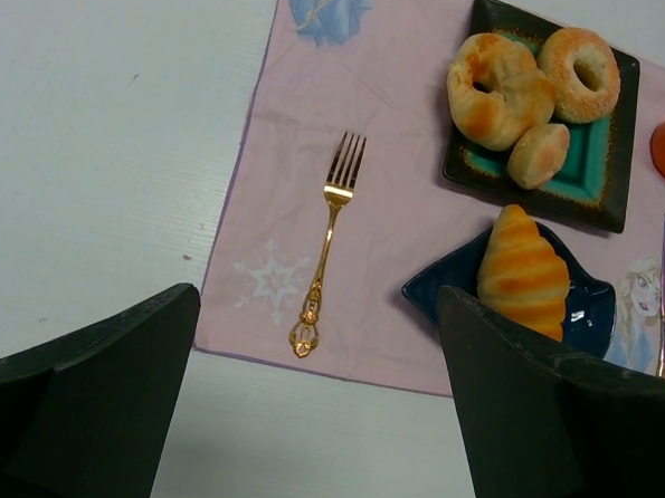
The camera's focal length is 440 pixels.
Judging from the image, how far is the spot at (296, 333) from the spot at (349, 12)? Use mm. Return JSON.
Answer:
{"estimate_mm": 314}
What's the depth of the spot at (357, 362) in this frame? Use mm. Return JSON.
Answer:
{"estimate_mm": 386}
What's nearer the camera in this picture, the spot at (543, 247) or the spot at (108, 446)? Return JSON.
Answer:
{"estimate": "spot at (108, 446)"}
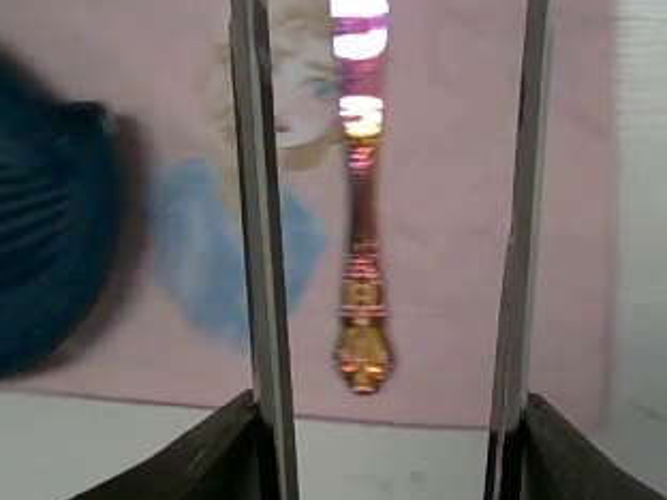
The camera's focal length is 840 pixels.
Judging from the image, how far is the spot at (223, 159) from the spot at (225, 353)? Use mm. Return JSON.
Answer:
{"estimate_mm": 86}
What's the depth of the spot at (223, 159) in this frame? Use mm. Return JSON.
Answer:
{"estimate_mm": 369}
